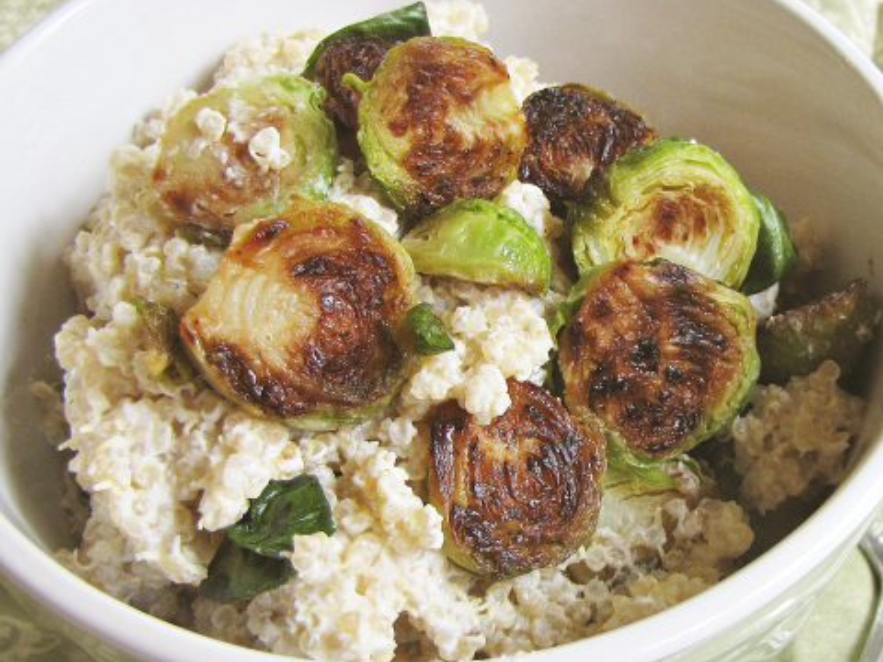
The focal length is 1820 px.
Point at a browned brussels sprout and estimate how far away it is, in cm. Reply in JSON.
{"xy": [306, 317], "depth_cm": 25.3}
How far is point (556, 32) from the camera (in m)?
0.32
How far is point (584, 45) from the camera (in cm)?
32.4
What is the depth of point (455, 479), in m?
0.25
